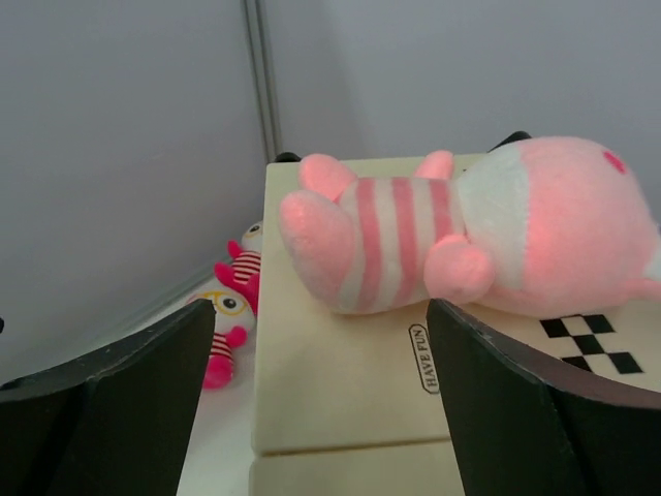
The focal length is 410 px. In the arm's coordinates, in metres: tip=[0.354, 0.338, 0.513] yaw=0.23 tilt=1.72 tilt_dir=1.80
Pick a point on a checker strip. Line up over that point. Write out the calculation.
Checker strip: pixel (589, 346)
Spot straight below the gripper: (322, 392)
Gap right in the picture ≈ 0.138 m
Gap up in the picture ≈ 0.025 m
Picture right, in the arm's axes = (cos(yaw), sin(yaw)) = (cos(0.23), sin(0.23)) = (0.974, 0.228)
Picture up, in the arm's axes = (-sin(yaw), cos(yaw)) = (-0.228, 0.974)
Move = gap right × picture right + gap up × picture up = 0.138 × (0.974, 0.228) + 0.025 × (-0.228, 0.974) = (0.129, 0.056) m
Target = tip + move = (0.354, 0.338) + (0.129, 0.056) = (0.483, 0.394) m
Length of the move = √(0.129² + 0.056²) = 0.141 m
Lined up before moving (within 0.02 m)? 0.141 ≥ 0.02, so no
